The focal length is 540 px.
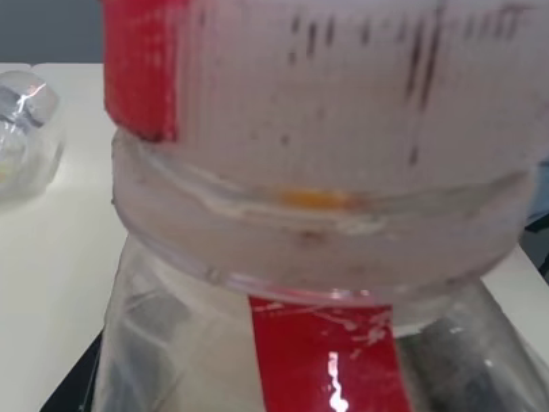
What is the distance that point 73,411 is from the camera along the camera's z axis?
0.212ft

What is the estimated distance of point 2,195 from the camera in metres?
0.345

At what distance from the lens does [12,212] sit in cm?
33.4

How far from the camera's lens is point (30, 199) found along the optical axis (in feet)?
1.146

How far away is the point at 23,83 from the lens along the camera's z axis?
35.8 centimetres

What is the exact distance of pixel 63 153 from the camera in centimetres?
40.1

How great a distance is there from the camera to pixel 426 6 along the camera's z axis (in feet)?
0.287

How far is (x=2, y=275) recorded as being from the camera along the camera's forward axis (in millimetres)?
274
